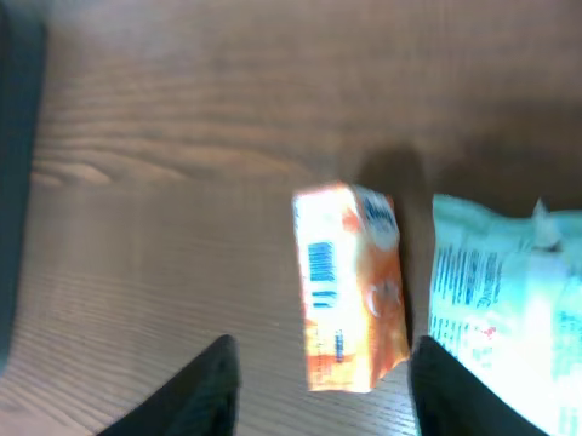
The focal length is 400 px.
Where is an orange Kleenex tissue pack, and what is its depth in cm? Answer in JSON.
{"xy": [346, 229], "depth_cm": 13.6}
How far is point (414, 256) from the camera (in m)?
0.179
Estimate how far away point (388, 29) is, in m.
0.191
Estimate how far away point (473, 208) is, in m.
0.162
